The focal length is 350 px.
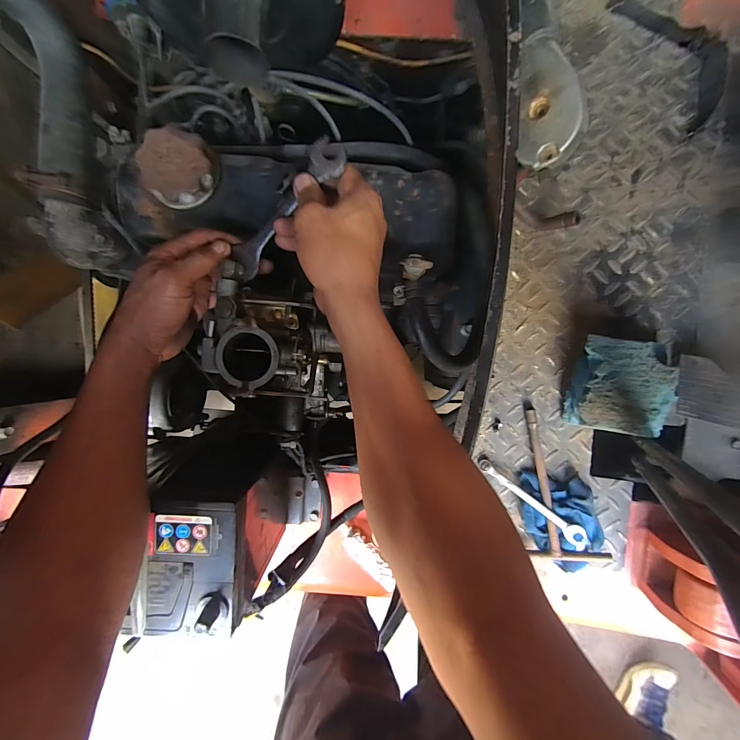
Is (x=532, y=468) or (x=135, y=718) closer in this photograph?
(x=532, y=468)

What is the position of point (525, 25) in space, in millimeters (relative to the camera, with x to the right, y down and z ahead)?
(182, -403, 408)

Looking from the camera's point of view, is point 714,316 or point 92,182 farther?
point 714,316

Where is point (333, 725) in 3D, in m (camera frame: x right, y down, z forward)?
(-0.048, 0.467, 0.459)

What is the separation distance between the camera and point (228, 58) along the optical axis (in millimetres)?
289

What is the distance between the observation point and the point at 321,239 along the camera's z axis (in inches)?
9.99

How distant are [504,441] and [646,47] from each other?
1.805 ft

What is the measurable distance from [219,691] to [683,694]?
1.633 meters

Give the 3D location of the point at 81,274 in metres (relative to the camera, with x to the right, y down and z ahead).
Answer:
(-0.370, -0.123, 0.447)

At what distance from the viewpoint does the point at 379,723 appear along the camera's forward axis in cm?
46.3

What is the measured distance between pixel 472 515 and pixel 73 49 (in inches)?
23.17

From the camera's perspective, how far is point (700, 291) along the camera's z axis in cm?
45.8

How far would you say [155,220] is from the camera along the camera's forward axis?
37.1 centimetres

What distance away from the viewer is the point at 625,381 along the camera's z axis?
0.421 m

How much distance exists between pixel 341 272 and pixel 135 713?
170.2cm

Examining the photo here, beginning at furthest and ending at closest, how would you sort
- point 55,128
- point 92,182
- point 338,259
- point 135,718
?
point 135,718
point 92,182
point 55,128
point 338,259

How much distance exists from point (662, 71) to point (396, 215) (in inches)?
16.59

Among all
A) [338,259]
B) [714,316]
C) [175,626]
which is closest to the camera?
[338,259]

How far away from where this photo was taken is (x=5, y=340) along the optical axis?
0.502 m

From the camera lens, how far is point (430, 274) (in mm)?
430

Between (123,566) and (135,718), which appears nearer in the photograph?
(123,566)

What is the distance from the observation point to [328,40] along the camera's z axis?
16.01 inches

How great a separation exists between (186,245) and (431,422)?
0.271 metres
